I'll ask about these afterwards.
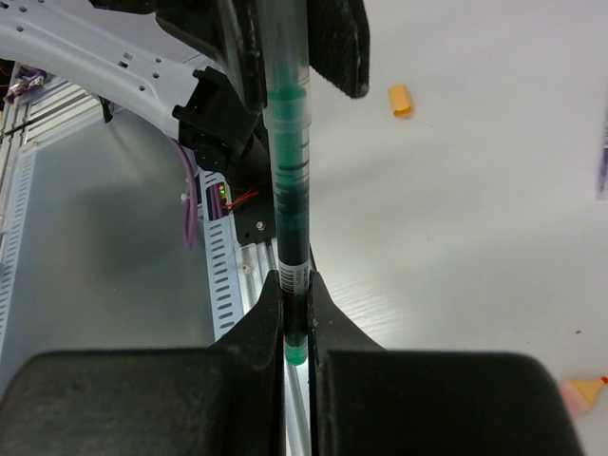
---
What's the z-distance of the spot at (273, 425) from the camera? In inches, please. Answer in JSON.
{"answer_in": 2.4}
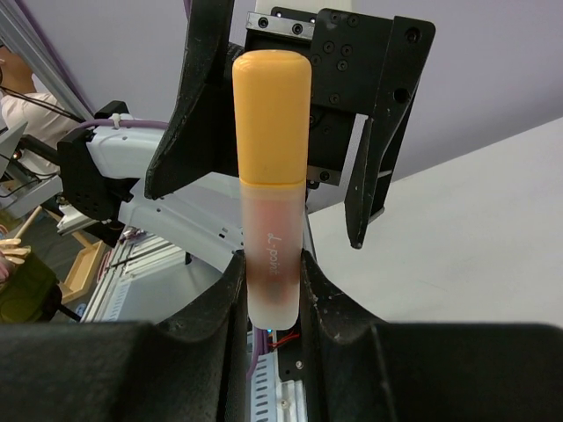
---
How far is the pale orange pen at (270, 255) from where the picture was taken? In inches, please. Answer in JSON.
{"answer_in": 5.1}
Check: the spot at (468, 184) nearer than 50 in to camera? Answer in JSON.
{"answer": true}
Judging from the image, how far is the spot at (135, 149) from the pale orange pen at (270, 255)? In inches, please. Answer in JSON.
{"answer_in": 11.1}
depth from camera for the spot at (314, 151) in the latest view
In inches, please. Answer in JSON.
{"answer_in": 8.2}
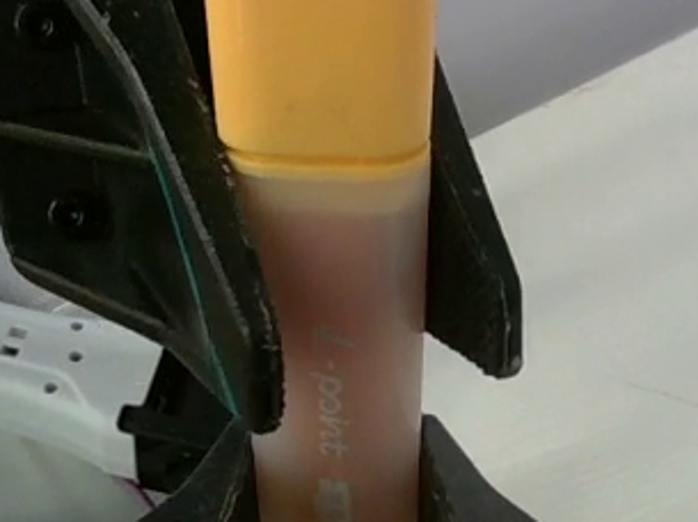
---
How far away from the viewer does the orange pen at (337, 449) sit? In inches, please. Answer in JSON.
{"answer_in": 4.6}
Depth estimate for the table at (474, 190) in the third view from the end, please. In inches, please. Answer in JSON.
{"answer_in": 15.3}
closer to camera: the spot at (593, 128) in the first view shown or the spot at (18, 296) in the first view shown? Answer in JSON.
{"answer": "spot at (593, 128) in the first view shown"}
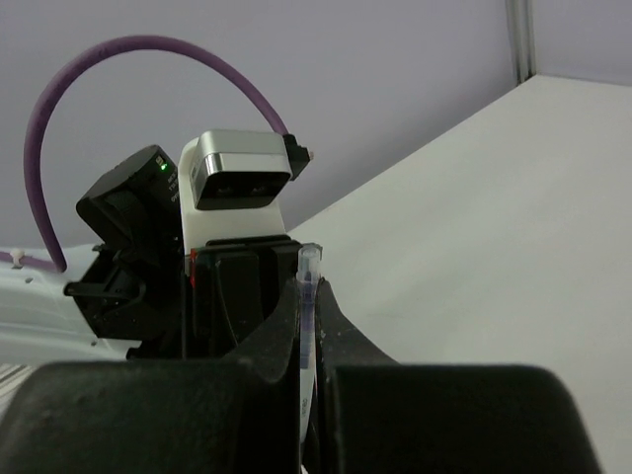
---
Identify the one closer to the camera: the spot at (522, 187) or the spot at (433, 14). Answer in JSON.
{"answer": "spot at (522, 187)"}
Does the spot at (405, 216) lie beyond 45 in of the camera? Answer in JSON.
{"answer": false}
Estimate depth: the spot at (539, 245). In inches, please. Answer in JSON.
{"answer_in": 17.7}
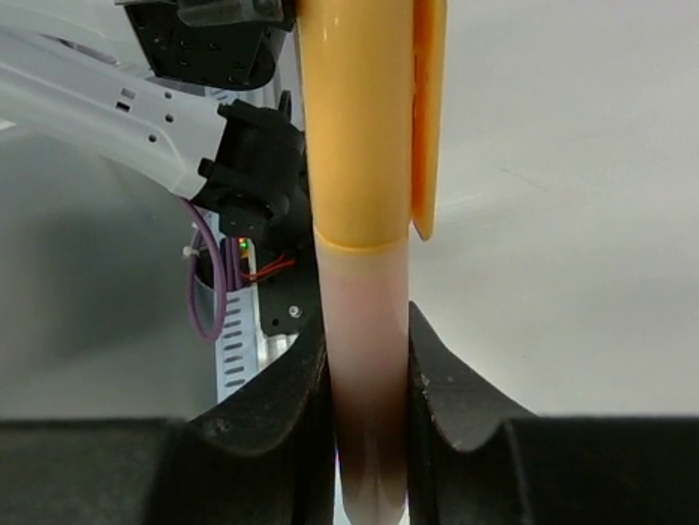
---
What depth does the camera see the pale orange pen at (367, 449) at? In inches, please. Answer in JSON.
{"answer_in": 4.4}
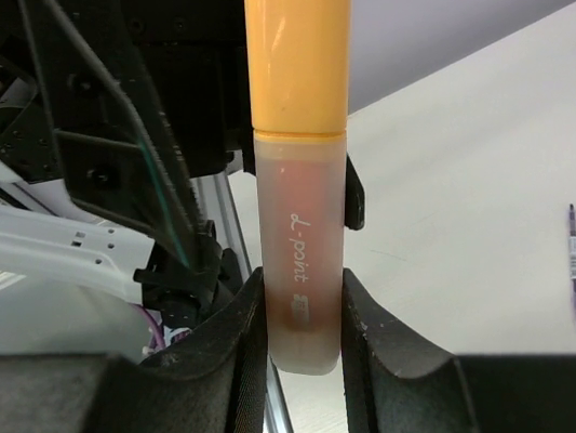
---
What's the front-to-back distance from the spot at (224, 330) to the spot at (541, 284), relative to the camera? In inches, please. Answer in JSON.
{"answer_in": 12.1}
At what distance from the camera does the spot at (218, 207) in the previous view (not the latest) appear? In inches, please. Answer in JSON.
{"answer_in": 16.7}
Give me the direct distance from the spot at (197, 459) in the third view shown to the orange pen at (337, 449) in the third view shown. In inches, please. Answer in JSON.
{"answer_in": 11.4}
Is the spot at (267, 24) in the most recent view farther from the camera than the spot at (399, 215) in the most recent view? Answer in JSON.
{"answer": false}
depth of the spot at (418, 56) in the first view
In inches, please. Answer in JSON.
{"answer_in": 19.1}
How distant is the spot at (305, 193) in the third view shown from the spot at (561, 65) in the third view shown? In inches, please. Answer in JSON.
{"answer_in": 25.3}
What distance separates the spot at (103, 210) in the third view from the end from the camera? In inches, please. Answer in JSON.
{"answer_in": 9.5}
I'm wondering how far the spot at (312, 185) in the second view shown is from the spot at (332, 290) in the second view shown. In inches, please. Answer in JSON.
{"answer_in": 5.0}
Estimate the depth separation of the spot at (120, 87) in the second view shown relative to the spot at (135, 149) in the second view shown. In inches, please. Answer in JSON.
{"answer_in": 10.8}
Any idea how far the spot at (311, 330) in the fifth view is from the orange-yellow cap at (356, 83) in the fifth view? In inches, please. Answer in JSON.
{"answer_in": 2.4}
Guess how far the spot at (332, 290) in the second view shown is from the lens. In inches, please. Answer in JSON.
{"answer_in": 3.9}
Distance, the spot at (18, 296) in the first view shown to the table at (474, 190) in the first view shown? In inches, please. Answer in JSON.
{"answer_in": 25.5}
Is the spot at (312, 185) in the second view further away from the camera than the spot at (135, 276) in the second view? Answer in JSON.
{"answer": false}
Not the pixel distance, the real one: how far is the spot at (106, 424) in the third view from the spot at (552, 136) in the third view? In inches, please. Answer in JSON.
{"answer_in": 14.9}
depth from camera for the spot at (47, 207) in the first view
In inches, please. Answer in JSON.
{"answer_in": 24.3}
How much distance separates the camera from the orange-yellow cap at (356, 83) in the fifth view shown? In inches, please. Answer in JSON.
{"answer_in": 2.9}
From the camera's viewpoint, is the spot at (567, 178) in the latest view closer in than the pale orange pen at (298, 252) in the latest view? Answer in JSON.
{"answer": false}
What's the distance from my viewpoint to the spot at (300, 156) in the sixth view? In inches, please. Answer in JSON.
{"answer_in": 4.0}
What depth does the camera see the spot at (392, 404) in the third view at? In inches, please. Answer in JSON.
{"answer_in": 4.5}
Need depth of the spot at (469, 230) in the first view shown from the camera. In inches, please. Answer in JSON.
{"answer_in": 14.7}
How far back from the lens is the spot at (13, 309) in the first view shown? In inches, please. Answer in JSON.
{"answer_in": 21.5}
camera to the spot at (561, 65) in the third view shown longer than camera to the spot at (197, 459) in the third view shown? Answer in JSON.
{"answer": true}
